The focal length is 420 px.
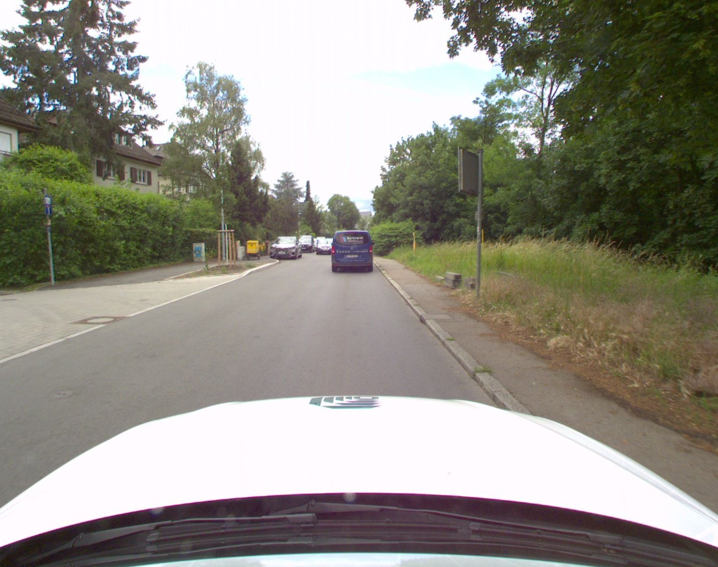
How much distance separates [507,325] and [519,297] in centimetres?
149

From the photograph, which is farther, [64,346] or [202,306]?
[202,306]

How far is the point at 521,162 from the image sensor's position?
2463 cm

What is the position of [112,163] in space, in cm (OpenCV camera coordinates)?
(-1808, -863, 2932)

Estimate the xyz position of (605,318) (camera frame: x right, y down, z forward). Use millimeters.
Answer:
(3008, 405, 5446)

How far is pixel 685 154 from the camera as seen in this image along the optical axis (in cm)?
662

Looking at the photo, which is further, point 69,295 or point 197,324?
point 69,295

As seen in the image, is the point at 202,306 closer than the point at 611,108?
No

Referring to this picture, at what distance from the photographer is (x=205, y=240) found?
1047 inches

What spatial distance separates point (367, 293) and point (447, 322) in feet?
14.9

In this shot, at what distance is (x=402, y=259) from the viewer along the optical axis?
2364 centimetres

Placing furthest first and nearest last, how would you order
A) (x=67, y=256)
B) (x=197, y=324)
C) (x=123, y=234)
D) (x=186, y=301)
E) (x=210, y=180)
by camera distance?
(x=210, y=180) → (x=123, y=234) → (x=67, y=256) → (x=186, y=301) → (x=197, y=324)

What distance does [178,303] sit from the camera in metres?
10.1

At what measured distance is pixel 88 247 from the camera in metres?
16.1

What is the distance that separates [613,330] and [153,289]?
1184cm

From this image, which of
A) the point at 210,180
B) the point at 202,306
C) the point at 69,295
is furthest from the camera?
the point at 210,180

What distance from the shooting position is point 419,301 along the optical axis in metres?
9.63

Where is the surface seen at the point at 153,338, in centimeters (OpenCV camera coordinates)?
(-322, 83, 659)

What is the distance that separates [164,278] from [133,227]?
14.9 feet

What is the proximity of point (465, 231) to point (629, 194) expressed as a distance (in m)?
12.1

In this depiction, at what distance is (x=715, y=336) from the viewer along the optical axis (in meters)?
4.31

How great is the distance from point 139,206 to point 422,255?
1398 centimetres

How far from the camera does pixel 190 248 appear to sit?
85.7ft
